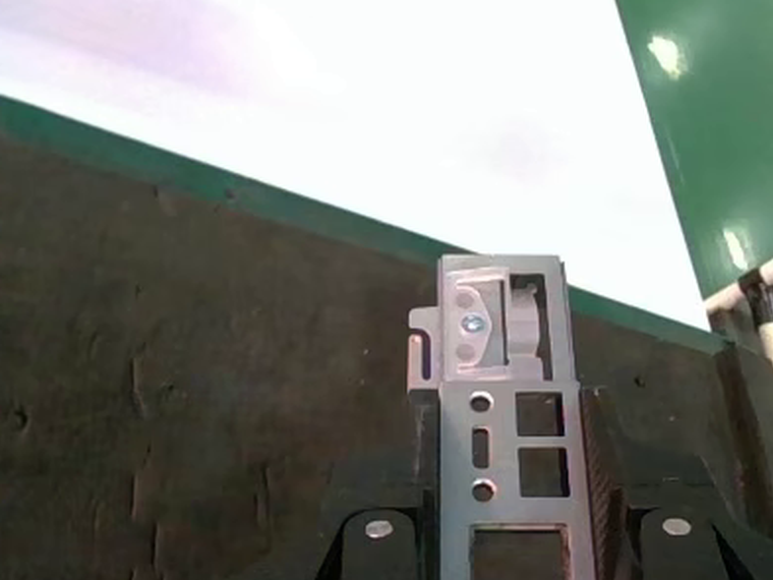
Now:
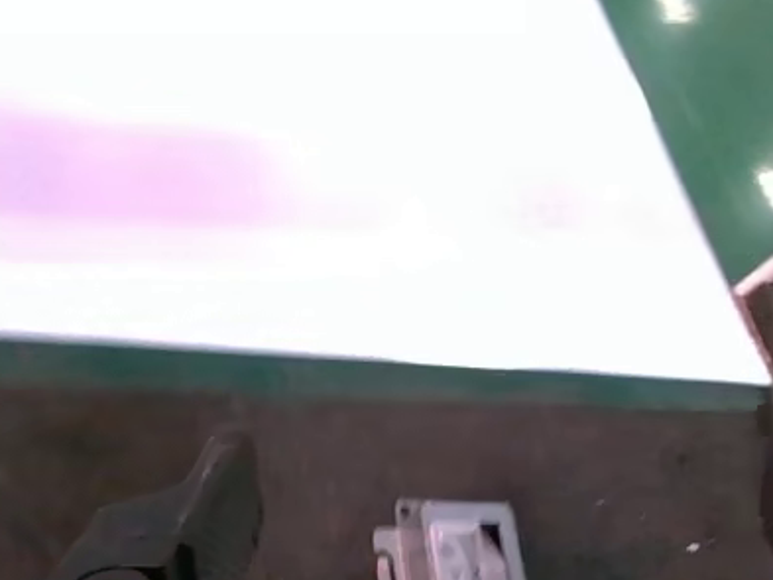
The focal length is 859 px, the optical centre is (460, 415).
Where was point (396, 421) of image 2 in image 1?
[342, 264]
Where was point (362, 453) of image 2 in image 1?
[299, 286]
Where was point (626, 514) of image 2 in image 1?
hidden
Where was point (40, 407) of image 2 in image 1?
out of view
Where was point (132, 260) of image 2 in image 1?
[78, 91]
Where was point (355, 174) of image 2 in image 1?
[335, 67]
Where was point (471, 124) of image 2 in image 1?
[463, 51]
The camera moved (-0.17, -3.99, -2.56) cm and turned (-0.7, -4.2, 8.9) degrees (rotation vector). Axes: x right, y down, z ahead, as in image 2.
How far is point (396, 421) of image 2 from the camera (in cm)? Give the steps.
In image 1: (342, 264)
Lens distortion: small
With the camera's turn undone = (342, 264) rotated by (0.7, 4.2, -8.9) degrees = (383, 270)
Parallax in y = 270 - 421 = -151 px
Pixels from centre = 270 - 415 = -145 px
Depth = (focal length * move down - pixels from centre * move ahead) / parallax = (859 * (-3.99) - (-145) * (-2.56)) / (-151) = (-3427.41 - 371.2) / (-151) = -3798.61 / (-151) = 25.2 cm
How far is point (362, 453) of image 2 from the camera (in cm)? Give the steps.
In image 1: (299, 286)
Lens distortion: small
With the camera's turn undone = (299, 286) rotated by (0.7, 4.2, -8.9) degrees = (344, 298)
Parallax in y = 298 - 453 = -155 px
Pixels from centre = 298 - 415 = -117 px
Depth = (focal length * move down - pixels from centre * move ahead) / parallax = (859 * (-3.99) - (-117) * (-2.56)) / (-155) = (-3427.41 - 299.52) / (-155) = -3726.93 / (-155) = 24.0 cm
